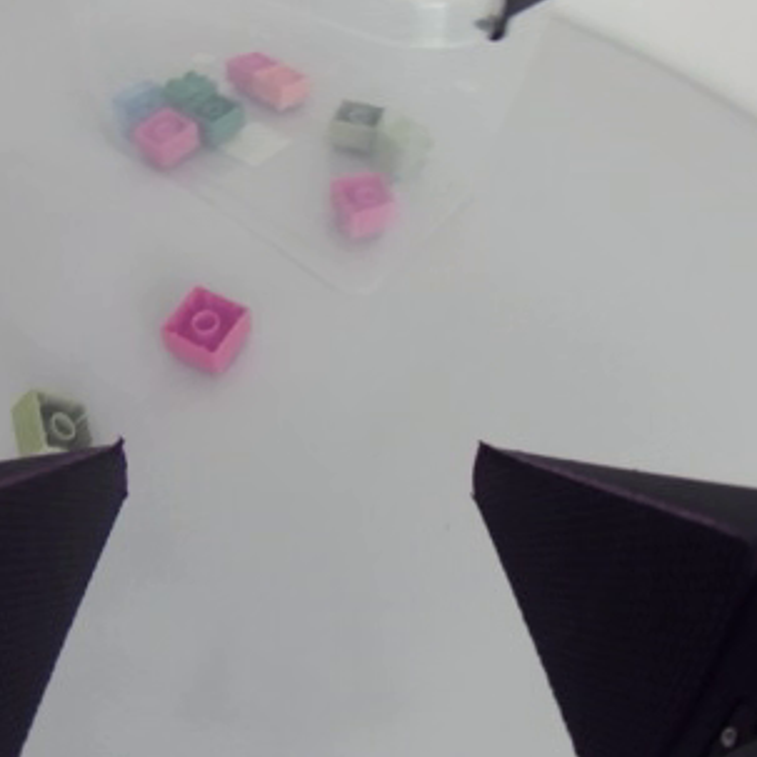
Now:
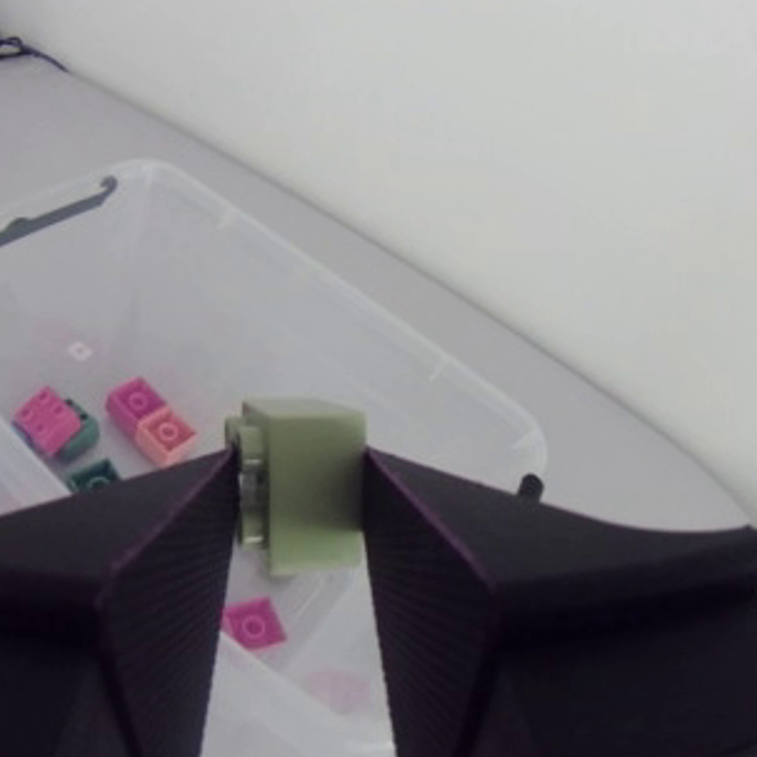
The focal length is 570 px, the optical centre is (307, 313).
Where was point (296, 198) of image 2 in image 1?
out of view
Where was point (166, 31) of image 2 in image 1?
out of view
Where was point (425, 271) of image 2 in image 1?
hidden
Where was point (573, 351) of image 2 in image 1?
[684, 60]
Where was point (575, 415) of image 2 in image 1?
[696, 109]
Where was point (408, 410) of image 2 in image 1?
out of view
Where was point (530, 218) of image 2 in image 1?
out of view
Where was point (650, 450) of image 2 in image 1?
out of view
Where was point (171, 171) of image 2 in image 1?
out of view
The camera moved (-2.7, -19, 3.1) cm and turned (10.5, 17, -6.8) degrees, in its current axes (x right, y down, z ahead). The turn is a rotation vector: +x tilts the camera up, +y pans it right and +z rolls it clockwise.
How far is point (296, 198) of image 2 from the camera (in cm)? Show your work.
In image 1: out of view, so can't triangulate
Depth: about 71.1 cm
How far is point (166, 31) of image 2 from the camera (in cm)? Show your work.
In image 1: out of view, so can't triangulate
Depth: about 69.4 cm
